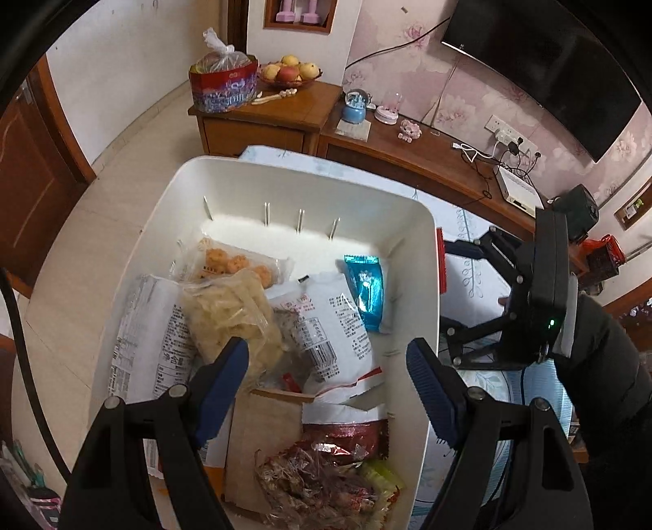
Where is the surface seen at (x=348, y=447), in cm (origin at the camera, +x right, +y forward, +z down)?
(1.7, 15.2, 12.4)

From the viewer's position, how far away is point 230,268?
0.21 m

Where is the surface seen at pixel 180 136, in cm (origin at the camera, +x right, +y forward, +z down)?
(-93.8, 124.7, -91.2)

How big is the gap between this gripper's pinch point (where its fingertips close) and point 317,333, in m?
0.05

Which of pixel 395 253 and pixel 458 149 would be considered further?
pixel 458 149

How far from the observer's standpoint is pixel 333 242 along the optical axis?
0.28m

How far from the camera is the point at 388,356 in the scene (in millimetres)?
232

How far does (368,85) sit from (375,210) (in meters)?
1.08

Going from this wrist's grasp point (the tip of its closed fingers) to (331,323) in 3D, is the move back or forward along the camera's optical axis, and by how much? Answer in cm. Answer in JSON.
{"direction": "forward", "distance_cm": 6.2}

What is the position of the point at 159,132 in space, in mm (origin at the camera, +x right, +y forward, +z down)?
(-1154, 1252, -1004)

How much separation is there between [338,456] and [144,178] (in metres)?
1.55

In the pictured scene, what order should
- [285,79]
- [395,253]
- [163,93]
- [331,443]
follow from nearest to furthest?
1. [331,443]
2. [395,253]
3. [285,79]
4. [163,93]

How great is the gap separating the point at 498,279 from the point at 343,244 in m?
0.24

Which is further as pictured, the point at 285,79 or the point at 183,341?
the point at 285,79

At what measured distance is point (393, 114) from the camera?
3.008ft

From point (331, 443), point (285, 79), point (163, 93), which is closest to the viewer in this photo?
point (331, 443)

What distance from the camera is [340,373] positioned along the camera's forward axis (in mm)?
173

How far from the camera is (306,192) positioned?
23.1 centimetres

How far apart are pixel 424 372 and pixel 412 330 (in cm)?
11.7

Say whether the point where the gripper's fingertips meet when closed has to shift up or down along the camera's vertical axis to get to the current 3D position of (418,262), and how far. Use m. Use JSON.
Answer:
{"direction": "up", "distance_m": 0.047}

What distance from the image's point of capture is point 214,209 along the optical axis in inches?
10.30

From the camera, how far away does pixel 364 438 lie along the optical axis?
0.16 m

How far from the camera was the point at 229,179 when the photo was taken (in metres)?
0.22

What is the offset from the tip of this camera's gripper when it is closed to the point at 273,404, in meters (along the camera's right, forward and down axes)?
(-0.035, 0.025, 0.054)

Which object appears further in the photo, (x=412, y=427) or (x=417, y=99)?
(x=417, y=99)

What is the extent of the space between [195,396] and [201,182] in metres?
0.22

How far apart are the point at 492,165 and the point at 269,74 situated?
3.723 ft
